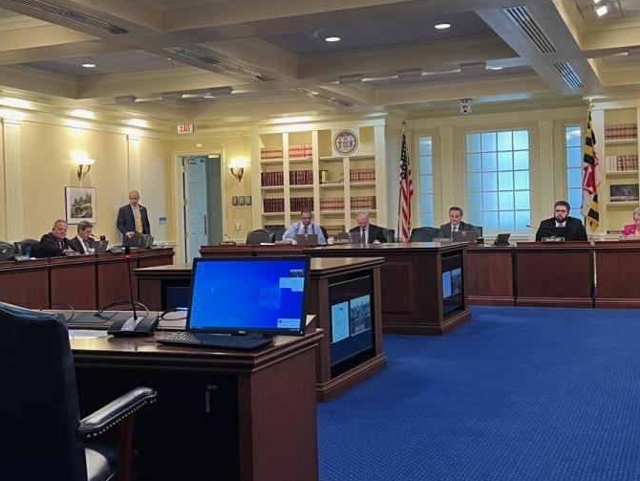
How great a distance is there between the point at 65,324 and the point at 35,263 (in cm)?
720

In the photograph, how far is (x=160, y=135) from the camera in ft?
49.6

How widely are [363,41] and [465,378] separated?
506 centimetres

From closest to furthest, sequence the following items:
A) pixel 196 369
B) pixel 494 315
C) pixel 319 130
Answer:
1. pixel 196 369
2. pixel 494 315
3. pixel 319 130

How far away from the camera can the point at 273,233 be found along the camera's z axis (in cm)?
1204

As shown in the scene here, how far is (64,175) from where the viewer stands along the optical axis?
1248cm

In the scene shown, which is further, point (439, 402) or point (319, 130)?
point (319, 130)

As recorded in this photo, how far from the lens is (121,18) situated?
23.0ft

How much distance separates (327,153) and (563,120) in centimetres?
405

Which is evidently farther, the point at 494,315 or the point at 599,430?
the point at 494,315

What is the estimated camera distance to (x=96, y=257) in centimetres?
1015

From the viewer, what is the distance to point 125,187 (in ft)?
45.9

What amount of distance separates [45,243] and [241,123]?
19.7ft

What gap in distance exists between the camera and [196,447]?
11.8ft

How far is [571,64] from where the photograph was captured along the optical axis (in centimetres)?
1022

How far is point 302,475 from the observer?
327 cm

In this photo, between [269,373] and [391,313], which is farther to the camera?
[391,313]

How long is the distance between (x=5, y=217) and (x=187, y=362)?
30.6 feet

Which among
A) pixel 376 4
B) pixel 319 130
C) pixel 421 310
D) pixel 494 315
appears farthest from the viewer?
pixel 319 130

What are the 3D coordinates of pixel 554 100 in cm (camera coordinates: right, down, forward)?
(388, -232, 1367)

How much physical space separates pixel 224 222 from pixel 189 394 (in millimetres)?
12103

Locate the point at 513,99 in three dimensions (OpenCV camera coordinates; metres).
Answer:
(3.17, -2.31, 13.50)

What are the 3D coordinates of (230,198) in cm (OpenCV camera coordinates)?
(-172, -81, 1547)
